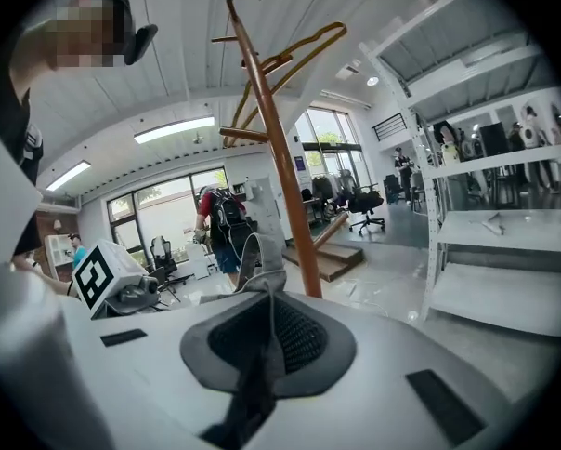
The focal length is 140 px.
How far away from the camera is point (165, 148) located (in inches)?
85.93

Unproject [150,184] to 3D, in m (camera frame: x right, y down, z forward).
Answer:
(-3.302, -1.016, 2.680)

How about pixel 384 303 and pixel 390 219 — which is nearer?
pixel 384 303

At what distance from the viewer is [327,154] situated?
13.755 feet

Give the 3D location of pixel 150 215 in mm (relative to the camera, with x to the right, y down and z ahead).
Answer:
(-3237, -228, 2704)

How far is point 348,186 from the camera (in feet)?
7.86

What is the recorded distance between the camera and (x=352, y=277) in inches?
61.07

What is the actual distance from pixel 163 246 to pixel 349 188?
4035 millimetres

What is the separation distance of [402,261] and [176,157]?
4585 mm

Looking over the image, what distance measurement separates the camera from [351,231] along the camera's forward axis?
96.32 inches

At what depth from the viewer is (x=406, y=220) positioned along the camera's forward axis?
1.96 metres

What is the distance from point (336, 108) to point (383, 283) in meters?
5.84

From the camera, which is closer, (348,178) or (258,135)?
(258,135)

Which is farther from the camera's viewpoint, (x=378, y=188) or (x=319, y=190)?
(x=378, y=188)

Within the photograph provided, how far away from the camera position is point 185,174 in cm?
300.4

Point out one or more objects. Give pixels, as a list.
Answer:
- backpack (227, 207)

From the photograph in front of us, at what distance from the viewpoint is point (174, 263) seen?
252.8 cm

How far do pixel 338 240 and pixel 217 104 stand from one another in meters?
2.97
